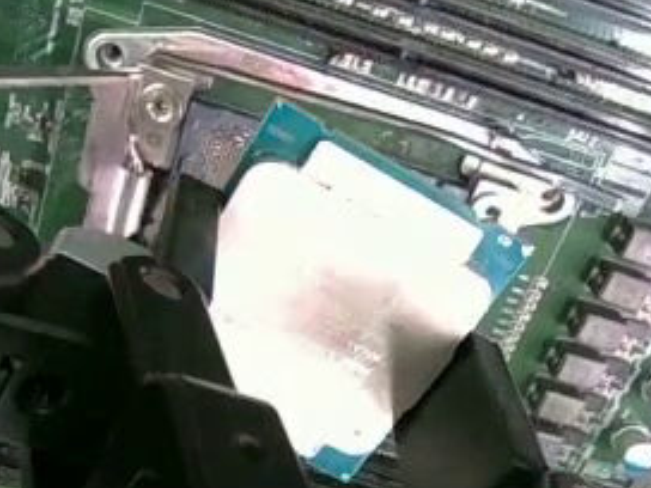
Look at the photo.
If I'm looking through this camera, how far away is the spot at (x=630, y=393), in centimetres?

Somewhere near 22.3 centimetres.

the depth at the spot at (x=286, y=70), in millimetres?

It's roughly 190 millimetres from the lens.

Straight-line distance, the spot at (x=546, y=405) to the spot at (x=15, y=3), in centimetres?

Looks like 14.1 centimetres.

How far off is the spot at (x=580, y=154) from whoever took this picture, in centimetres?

Somewhere near 19.9 centimetres.

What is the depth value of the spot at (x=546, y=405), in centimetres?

21.6 centimetres from the camera.

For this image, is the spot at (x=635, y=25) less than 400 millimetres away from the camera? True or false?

true

